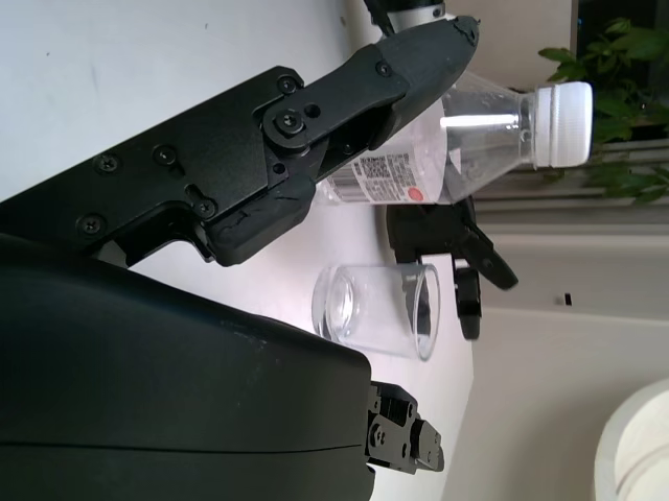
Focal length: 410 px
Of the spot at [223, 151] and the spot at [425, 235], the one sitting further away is the spot at [425, 235].
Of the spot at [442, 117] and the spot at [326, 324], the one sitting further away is the spot at [326, 324].
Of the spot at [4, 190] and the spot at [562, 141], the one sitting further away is the spot at [562, 141].
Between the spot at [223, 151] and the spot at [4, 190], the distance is eleven centimetres.
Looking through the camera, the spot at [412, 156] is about seventeen centimetres away.
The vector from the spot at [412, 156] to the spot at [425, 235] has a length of nineteen centimetres.
